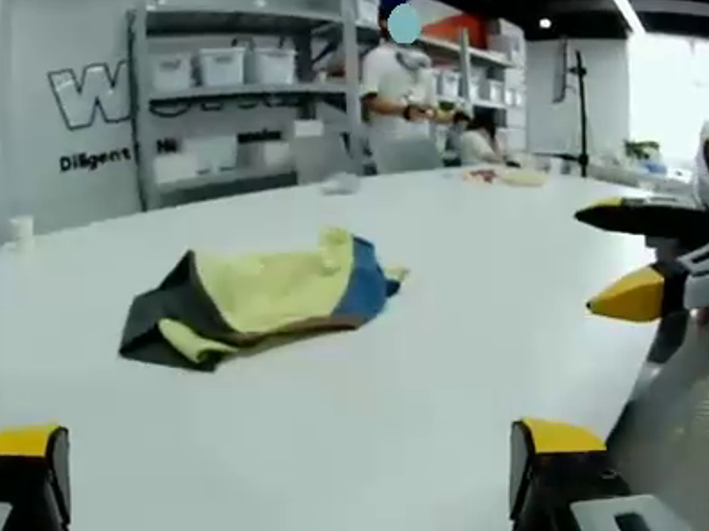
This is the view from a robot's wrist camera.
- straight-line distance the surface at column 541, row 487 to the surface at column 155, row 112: 115.5 inches.
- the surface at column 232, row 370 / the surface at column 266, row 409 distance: 2.7 inches.
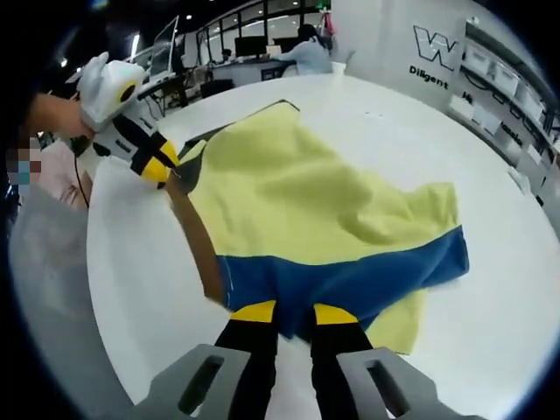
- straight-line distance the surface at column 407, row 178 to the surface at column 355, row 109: 10.0 inches.
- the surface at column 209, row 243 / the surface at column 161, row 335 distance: 3.7 inches.
